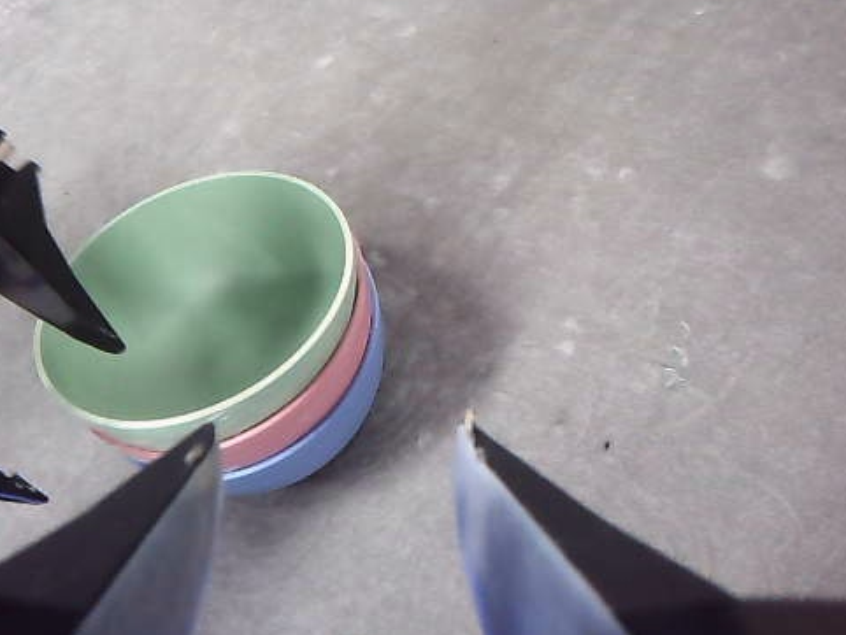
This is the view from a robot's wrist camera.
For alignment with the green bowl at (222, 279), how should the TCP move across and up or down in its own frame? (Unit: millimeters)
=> 62 mm to the left; 77 mm down.
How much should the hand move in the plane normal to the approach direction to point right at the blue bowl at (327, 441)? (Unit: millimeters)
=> 4 mm to the left; 114 mm down.
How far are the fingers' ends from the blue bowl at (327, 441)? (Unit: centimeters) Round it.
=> 22 cm.
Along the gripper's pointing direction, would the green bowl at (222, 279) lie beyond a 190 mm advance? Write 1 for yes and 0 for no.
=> 1
